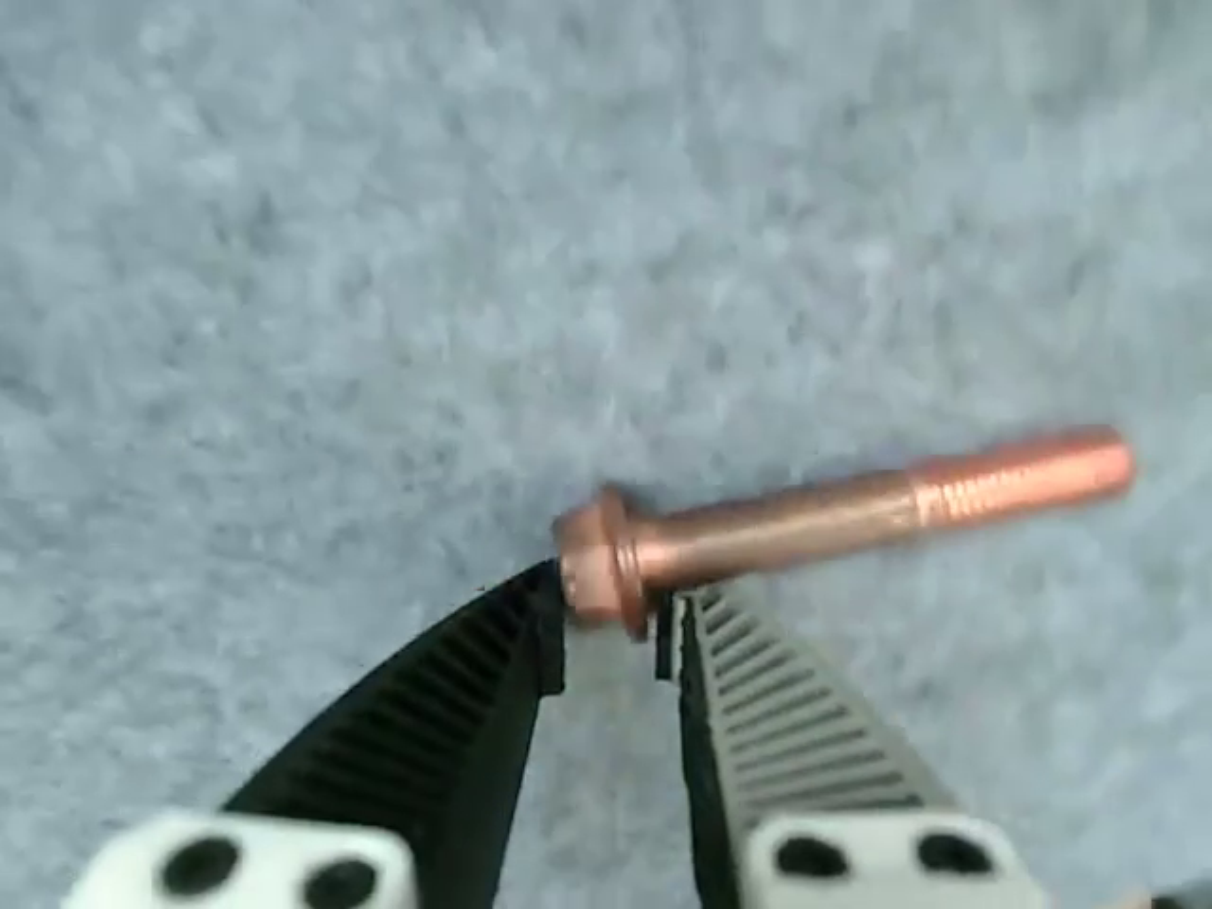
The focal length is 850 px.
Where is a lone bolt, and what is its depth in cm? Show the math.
Pixel: (834, 514)
Edges: (560, 568), (1045, 510)
Size in pixels = √((1045 - 560)² + (568 - 510)²) = 488 px
Real size ≈ 6.7 cm
Depth = focal length × real size / size in pixels = 850 × 6.7 / 488 = 11.7 cm
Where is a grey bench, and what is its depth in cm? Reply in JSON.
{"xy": [285, 228], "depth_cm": 9.6}
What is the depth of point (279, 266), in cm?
9.8
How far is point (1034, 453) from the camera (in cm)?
11.5
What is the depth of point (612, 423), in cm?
11.1
